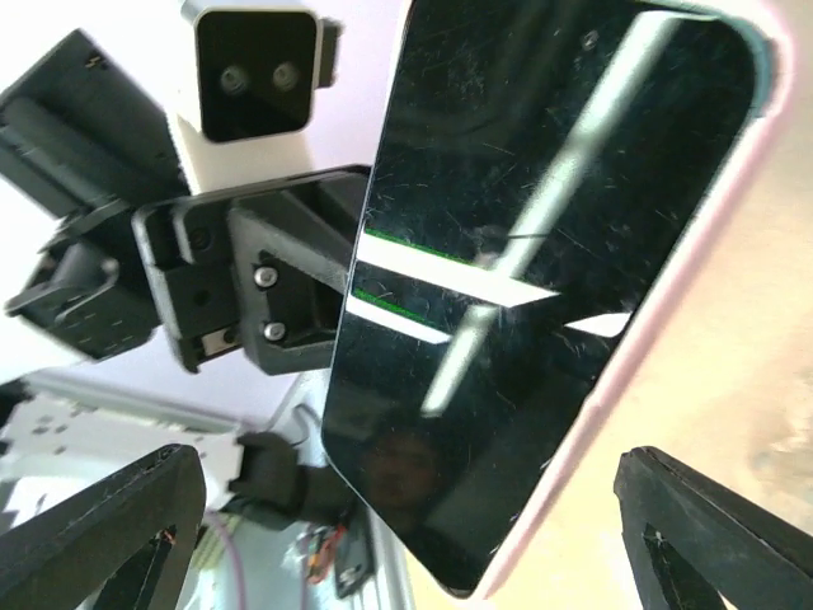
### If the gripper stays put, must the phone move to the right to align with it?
no

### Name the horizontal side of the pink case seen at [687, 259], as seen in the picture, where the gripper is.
left

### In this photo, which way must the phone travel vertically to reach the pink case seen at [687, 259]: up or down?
down

